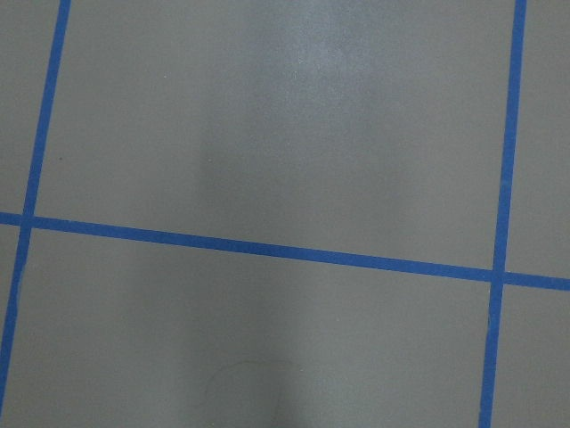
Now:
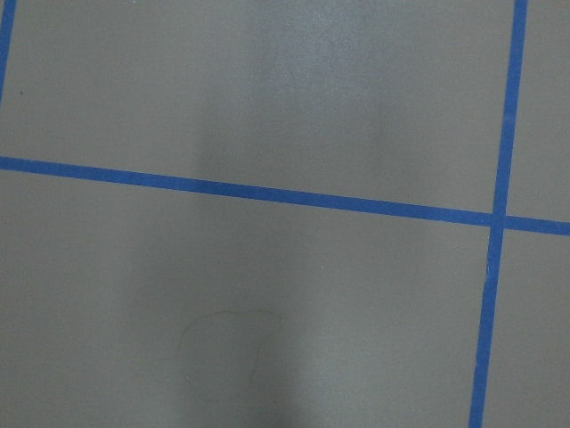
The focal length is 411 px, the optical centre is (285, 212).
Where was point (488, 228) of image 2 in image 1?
[489, 283]
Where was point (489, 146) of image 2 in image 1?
[488, 208]
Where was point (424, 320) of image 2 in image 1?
[431, 369]
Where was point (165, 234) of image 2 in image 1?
[191, 289]
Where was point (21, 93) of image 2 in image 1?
[61, 159]
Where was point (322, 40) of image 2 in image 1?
[335, 112]
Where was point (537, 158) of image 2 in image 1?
[532, 219]
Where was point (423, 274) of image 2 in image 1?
[429, 326]
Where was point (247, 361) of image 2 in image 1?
[267, 408]
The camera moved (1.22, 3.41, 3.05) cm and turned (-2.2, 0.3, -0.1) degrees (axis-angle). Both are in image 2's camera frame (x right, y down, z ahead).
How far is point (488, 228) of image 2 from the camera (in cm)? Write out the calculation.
Match in image 1: (489, 283)
Lens distortion: small
Without the rotation = (489, 283) rotated by (2.2, -0.3, 0.1) degrees = (485, 267)
Disparity in y = 267 - 228 = 39 px
Pixels from centre = 267 - 212 = 55 px
Depth = (focal length × move down - pixels from centre × move ahead) / disparity = (411 × 3.41 - 55 × 3.05) / 39 = (1401.51 - 167.75) / 39 = 1233.76 / 39 = 31.6 cm
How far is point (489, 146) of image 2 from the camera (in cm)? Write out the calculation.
Match in image 1: (488, 208)
Lens distortion: small
Without the rotation = (488, 208) rotated by (2.2, -0.3, 0.1) degrees = (486, 193)
Disparity in y = 193 - 146 = 47 px
Pixels from centre = 193 - 212 = -19 px
Depth = (focal length × move down - pixels from centre × move ahead) / disparity = (411 × 3.41 - (-19) × 3.05) / 47 = (1401.51 - (-57.95)) / 47 = 1459.46 / 47 = 31.1 cm
